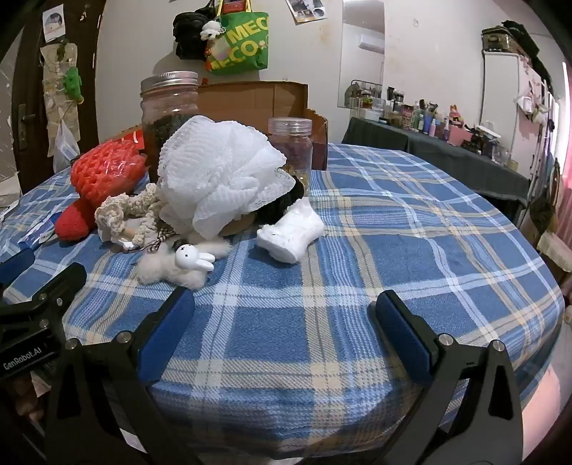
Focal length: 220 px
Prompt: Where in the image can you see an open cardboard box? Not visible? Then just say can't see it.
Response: <257, 97>

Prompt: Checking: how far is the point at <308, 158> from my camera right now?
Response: approx. 198 mm

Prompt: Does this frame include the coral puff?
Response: yes

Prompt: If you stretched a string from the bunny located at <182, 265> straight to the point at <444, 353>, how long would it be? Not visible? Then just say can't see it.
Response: approx. 126 mm

